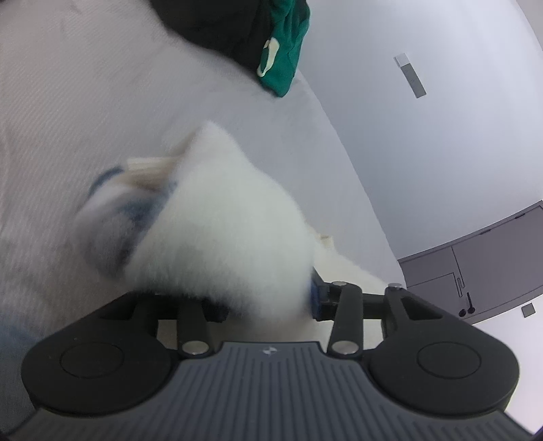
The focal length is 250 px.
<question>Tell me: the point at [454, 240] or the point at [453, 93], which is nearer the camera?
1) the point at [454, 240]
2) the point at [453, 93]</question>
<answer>2) the point at [453, 93]</answer>
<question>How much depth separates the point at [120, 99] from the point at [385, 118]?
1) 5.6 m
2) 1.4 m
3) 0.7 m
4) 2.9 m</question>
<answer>2) 1.4 m</answer>
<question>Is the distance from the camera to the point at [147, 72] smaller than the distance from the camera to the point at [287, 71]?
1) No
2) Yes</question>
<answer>2) Yes</answer>
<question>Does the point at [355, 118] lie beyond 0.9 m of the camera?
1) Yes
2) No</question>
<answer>1) Yes</answer>
